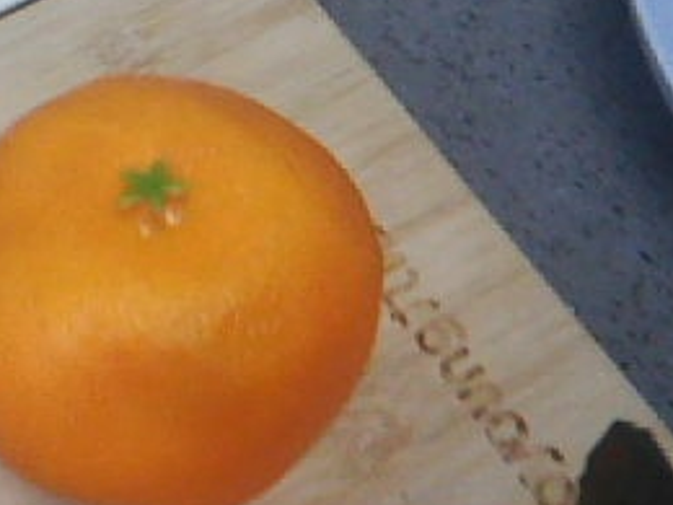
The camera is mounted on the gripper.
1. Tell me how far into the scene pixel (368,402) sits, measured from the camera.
Approx. 9.4 inches
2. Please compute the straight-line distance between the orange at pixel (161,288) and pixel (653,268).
Approx. 4.9 inches
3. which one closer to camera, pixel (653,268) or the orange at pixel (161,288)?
The orange at pixel (161,288)
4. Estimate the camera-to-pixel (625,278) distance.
Approx. 10.7 inches
